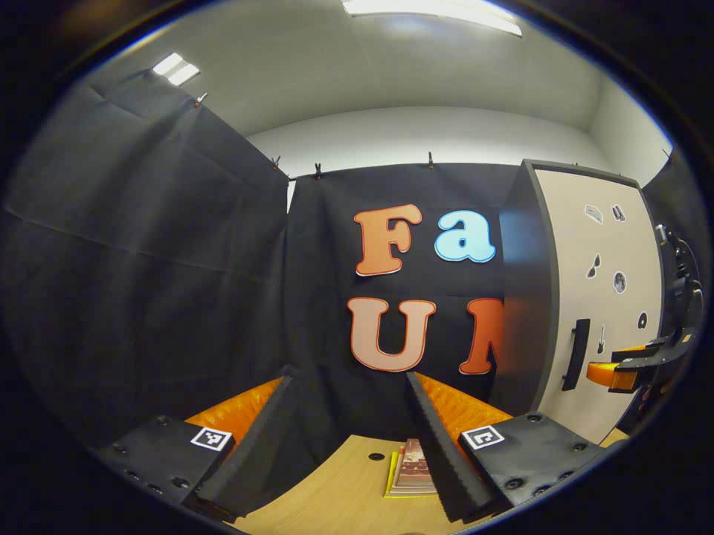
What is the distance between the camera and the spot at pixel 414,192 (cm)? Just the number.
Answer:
93.2
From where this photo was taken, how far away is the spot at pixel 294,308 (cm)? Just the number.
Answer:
89.0
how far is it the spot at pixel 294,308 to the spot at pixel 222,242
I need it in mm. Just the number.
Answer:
401
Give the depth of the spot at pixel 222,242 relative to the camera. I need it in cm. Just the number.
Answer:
65.7
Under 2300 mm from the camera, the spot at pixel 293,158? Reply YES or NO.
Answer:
YES
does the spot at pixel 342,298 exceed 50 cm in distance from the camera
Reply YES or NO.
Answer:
YES
